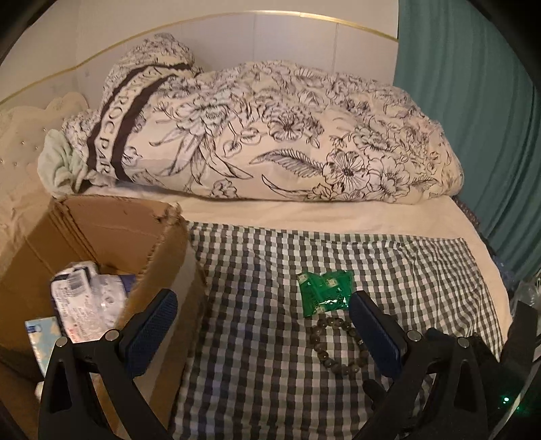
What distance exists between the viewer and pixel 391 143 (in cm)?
38.7

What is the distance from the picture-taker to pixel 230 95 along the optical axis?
14.11 inches

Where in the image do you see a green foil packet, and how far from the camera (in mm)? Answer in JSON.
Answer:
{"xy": [324, 292], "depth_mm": 257}

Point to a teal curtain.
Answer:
(473,118)

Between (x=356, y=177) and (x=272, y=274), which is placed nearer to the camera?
(x=272, y=274)

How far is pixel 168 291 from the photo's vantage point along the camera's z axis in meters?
0.10

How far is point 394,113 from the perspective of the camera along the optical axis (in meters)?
0.42

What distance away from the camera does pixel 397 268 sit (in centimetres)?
28.5

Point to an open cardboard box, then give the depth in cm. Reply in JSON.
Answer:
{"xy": [101, 237], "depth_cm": 22.2}

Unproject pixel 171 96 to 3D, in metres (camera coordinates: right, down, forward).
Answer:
(-0.187, -0.279, 0.334)

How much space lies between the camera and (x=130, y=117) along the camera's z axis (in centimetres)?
31.6

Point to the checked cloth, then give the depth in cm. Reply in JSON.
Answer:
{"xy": [254, 270], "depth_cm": 29.7}

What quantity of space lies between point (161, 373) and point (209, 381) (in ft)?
0.25

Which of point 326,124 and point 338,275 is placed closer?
point 338,275

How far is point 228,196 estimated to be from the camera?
1.294 ft

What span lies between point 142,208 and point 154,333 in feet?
0.42

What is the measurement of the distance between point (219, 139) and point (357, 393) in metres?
0.44

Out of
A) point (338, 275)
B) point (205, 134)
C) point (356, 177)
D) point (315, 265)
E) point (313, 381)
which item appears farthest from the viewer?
point (356, 177)

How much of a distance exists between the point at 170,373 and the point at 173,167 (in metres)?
0.33

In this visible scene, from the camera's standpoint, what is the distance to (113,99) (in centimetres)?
30.5

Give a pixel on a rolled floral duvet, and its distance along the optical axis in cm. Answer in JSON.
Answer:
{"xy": [270, 135], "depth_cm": 34.9}

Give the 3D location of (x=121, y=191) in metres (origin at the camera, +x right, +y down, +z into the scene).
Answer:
(-0.373, -0.108, 0.456)
